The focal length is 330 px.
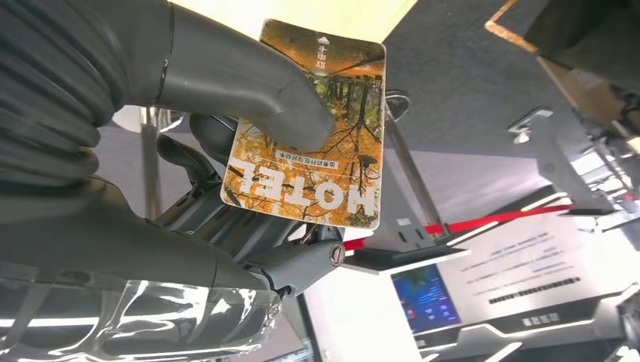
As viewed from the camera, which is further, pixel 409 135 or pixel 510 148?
pixel 510 148

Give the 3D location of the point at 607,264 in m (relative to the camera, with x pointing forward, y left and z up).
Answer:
(5.035, -4.505, -1.243)

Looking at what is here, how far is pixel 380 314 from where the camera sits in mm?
3345

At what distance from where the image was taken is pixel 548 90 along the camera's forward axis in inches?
103.54

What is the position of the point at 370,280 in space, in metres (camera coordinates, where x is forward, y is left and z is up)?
(3.492, -0.547, -1.024)

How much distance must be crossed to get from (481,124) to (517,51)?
84.2cm

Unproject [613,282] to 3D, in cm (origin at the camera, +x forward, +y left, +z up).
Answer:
(496.1, -454.0, -150.3)

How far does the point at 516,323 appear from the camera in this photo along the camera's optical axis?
6045 mm

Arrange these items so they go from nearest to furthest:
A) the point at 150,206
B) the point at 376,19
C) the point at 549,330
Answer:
the point at 376,19, the point at 150,206, the point at 549,330

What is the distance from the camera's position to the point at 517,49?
2.018m

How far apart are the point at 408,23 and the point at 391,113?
2.235ft

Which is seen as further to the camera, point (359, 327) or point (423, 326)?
point (423, 326)

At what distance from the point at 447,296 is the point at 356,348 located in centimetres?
483.6

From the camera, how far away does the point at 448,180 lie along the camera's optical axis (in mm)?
3972

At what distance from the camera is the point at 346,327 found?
3.072 metres

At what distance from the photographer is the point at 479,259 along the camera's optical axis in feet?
21.926

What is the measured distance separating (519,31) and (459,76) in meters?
0.389

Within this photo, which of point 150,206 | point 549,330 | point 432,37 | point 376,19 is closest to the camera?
point 376,19

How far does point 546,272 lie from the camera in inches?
224.61

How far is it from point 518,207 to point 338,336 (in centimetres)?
480.9

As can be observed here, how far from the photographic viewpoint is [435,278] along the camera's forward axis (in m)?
7.302

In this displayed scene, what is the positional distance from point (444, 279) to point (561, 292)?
2.228 metres

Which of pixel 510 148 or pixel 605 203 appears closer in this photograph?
pixel 605 203
